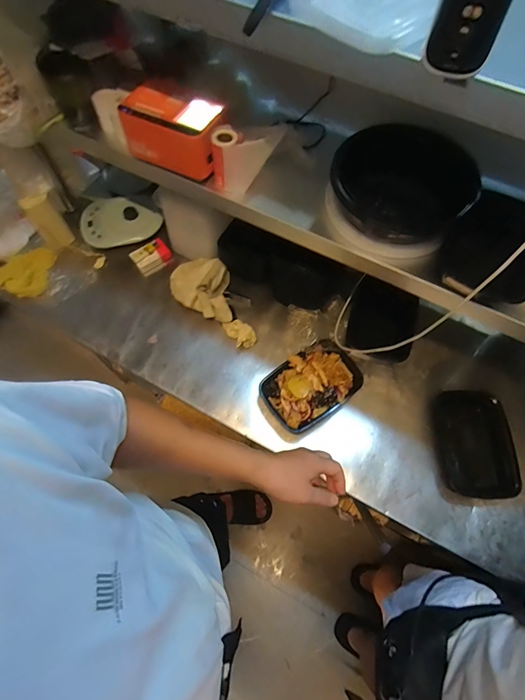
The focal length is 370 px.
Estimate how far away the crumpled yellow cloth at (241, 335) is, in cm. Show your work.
Edge pixels: (231, 321), (251, 347)
Real size ≈ 7.8 cm
Size in pixels = √((251 - 231)² + (347 - 321)²) = 33 px
Distance = focal length × real size / size in pixels = 370 × 7.8 / 33 = 87.5 cm
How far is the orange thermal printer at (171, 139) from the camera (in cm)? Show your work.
Edge pixels: (118, 105), (215, 126)
Real size ≈ 18.3 cm
Size in pixels = √((215 - 118)² + (126 - 105)²) = 99 px
Distance = focal length × real size / size in pixels = 370 × 18.3 / 99 = 68.4 cm
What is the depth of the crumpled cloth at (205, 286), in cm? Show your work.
Edge pixels: (217, 258), (217, 321)
Real size ≈ 15.2 cm
Size in pixels = 321 - 258 = 63 px
Distance = focal length × real size / size in pixels = 370 × 15.2 / 63 = 89.3 cm
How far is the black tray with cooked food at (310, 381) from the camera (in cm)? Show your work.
Edge pixels: (274, 417), (348, 355)
Real size ≈ 20.7 cm
Size in pixels = √((348 - 274)² + (417 - 355)²) = 97 px
Distance = focal length × real size / size in pixels = 370 × 20.7 / 97 = 79.0 cm
